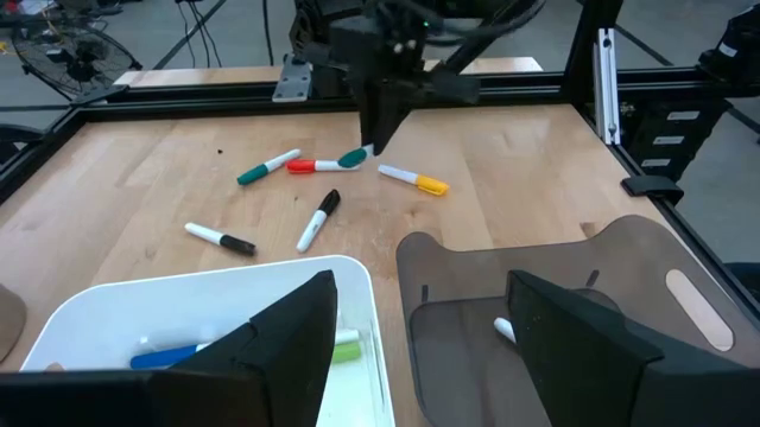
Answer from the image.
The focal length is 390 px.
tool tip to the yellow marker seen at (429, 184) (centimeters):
32
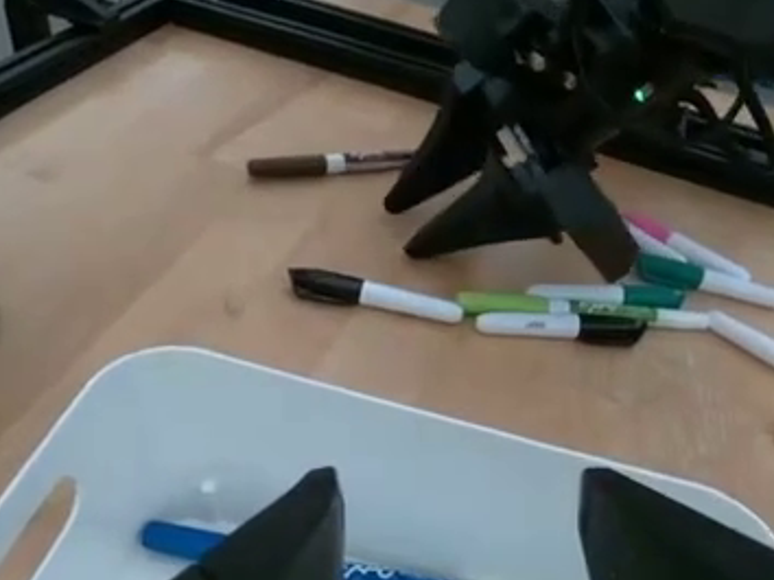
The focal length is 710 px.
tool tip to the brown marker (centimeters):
34
